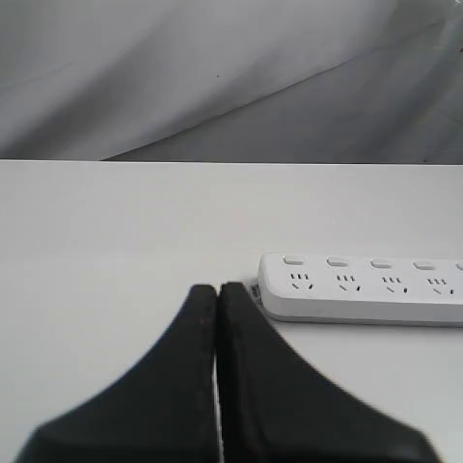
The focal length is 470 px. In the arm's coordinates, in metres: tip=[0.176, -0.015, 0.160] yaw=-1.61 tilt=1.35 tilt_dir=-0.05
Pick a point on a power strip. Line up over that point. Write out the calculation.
Power strip: pixel (392, 286)
Going straight down, the gripper lands: below the image
Gap right in the image ≈ 0.159 m
Gap up in the image ≈ 0.216 m
Image right, in the arm's axes = (cos(yaw), sin(yaw)) = (cos(-1.61), sin(-1.61)) = (-0.039, -0.999)
Image up, in the arm's axes = (-sin(yaw), cos(yaw)) = (0.999, -0.039)
Move = gap right * image right + gap up * image up = 0.159 * (-0.039, -0.999) + 0.216 * (0.999, -0.039) = (0.210, -0.167) m
Target = tip + move = (0.176, -0.015) + (0.210, -0.167) = (0.386, -0.182) m
Length of the move = sqrt(0.210^2 + (-0.167)^2) = 0.268 m
Lined up before the move (within 0.02 m)? 0.268 >= 0.02, so no
